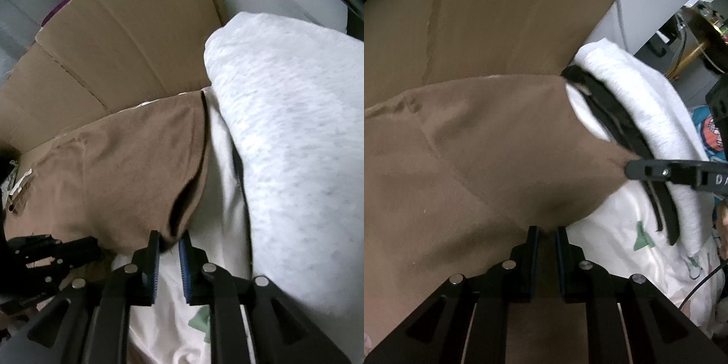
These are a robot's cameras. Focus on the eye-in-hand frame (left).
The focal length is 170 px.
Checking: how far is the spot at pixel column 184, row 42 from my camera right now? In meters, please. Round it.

0.16 m

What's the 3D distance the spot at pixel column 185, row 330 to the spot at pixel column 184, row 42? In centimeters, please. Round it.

34 cm

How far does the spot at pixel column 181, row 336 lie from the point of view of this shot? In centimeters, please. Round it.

13 cm

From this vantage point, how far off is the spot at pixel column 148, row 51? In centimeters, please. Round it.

18 cm

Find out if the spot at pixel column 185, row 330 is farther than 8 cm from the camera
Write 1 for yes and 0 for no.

1

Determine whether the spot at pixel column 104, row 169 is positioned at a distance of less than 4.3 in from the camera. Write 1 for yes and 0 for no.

0

